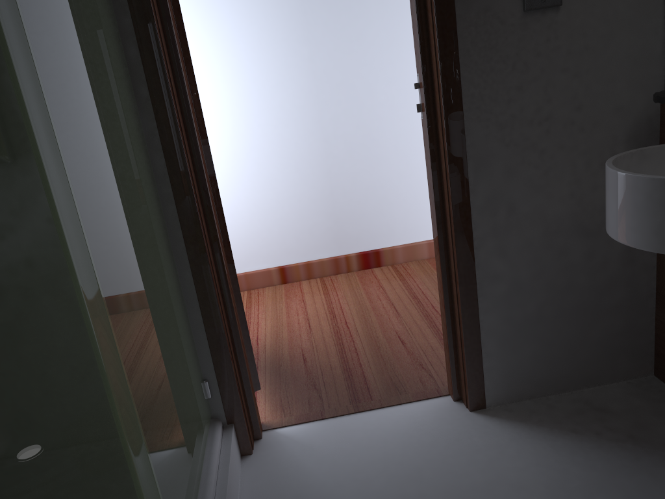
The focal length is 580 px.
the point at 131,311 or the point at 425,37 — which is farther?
the point at 425,37

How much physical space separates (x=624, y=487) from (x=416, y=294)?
154 centimetres

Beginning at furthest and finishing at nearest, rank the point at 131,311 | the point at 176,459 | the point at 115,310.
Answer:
the point at 176,459 → the point at 131,311 → the point at 115,310

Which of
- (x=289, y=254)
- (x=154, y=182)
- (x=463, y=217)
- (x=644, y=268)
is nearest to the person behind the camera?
(x=154, y=182)

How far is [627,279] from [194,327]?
1.41 m

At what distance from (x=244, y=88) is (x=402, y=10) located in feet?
3.08

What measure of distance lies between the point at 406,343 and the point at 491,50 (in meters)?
1.31

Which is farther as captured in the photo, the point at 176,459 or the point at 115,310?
the point at 176,459

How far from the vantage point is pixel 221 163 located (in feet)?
10.5

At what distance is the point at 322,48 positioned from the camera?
3087 millimetres

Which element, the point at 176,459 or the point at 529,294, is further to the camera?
the point at 529,294

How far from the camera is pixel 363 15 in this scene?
10.0ft

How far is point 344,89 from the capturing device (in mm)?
3159

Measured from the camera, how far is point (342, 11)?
304 centimetres

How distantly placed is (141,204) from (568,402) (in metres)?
1.50

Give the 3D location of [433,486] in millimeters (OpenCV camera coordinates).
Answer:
(290, 683, 1656)

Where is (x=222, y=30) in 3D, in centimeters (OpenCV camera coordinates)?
(-57, -114, 301)

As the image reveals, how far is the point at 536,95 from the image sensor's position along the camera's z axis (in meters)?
1.68

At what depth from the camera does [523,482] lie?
63.8 inches

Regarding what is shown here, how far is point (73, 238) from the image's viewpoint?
3.00 ft

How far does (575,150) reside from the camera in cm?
175

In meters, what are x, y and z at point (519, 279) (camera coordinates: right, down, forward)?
(0.60, 0.09, 1.85)

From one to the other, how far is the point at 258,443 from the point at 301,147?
1.76 m
